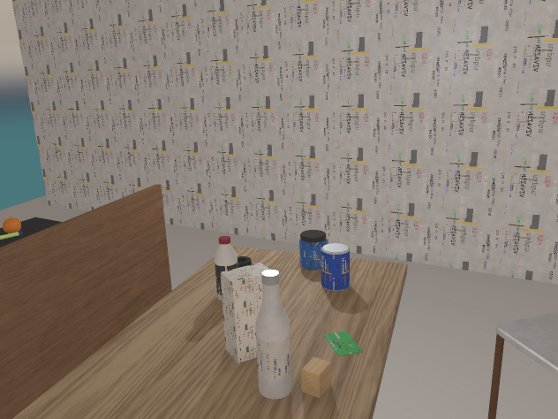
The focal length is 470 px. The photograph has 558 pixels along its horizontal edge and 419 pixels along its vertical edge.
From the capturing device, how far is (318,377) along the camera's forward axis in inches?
32.94

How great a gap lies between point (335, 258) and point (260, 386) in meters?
0.454

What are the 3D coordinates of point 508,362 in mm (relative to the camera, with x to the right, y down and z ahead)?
(1111, 747, 2384)

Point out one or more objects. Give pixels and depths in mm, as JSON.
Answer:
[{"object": "box", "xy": [242, 309], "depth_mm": 929}, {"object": "block", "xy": [316, 377], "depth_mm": 839}, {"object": "can", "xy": [335, 267], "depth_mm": 1235}, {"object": "bottle", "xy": [273, 340], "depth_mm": 817}]

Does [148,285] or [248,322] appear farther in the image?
[148,285]

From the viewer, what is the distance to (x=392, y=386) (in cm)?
221.9

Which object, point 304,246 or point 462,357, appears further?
point 462,357

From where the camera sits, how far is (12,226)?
1.914 metres

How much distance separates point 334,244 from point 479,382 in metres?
1.417

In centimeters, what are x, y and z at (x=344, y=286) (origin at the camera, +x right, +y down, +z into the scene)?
(17.1, 20.3, 125.7)

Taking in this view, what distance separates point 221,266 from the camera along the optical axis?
3.917 feet

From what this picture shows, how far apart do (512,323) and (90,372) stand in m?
1.555

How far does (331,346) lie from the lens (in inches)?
39.72

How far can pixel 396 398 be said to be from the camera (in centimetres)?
214.2

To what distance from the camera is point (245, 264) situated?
1.413 metres

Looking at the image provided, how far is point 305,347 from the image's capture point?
39.59 inches

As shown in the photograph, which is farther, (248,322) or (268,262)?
(268,262)

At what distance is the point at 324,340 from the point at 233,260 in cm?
31.1
